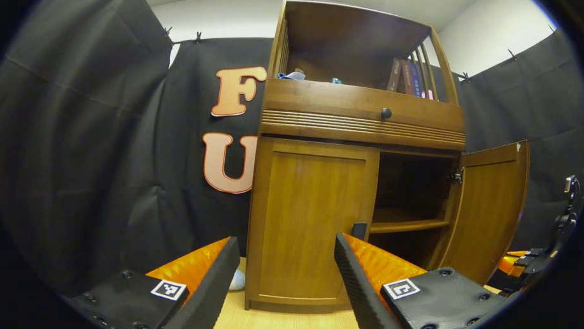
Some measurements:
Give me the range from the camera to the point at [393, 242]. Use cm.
75.3 centimetres
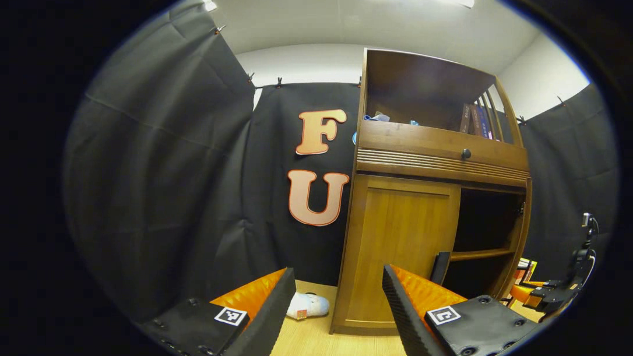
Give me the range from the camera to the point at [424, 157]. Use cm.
38.6 centimetres
